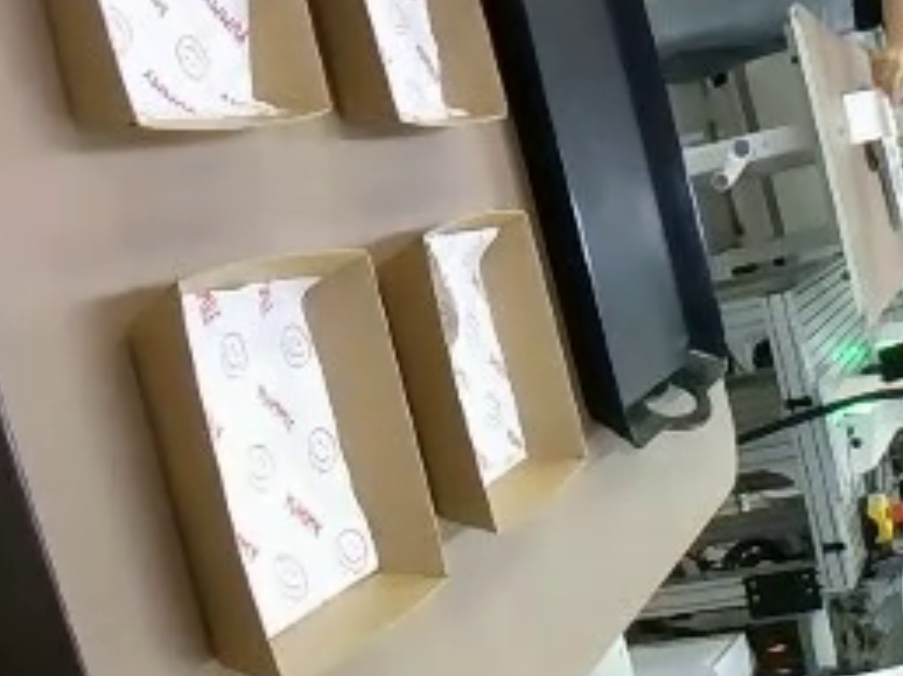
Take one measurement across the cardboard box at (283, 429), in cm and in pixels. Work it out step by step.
Real size ~ 15.4 cm
Edges: (243, 265), (341, 659)
Apparent size = sqrt((341 - 243)**2 + (659 - 265)**2) = 406 px
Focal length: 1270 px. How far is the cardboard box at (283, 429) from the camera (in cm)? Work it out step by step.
Distance = focal length * real size / apparent size = 1270 * 15.4 / 406 = 48.2 cm
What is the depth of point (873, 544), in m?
2.695
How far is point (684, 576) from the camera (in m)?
2.693
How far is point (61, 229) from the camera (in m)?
0.387
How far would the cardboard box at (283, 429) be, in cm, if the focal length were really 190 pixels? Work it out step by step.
Distance = focal length * real size / apparent size = 190 * 15.4 / 406 = 7.2 cm
